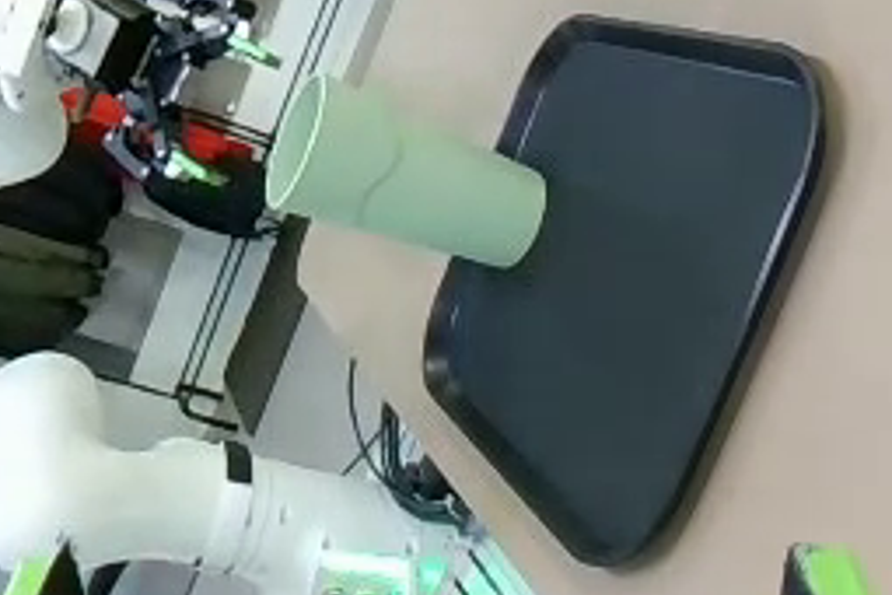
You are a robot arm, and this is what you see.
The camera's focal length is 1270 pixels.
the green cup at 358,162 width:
7.0 cm.
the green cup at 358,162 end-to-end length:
17.1 cm.
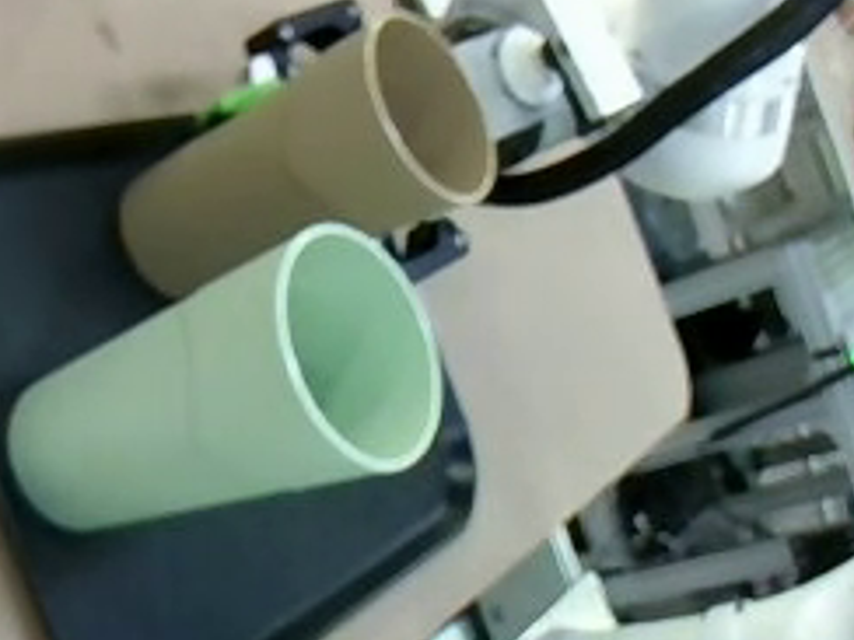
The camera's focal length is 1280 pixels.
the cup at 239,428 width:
7.2 cm.
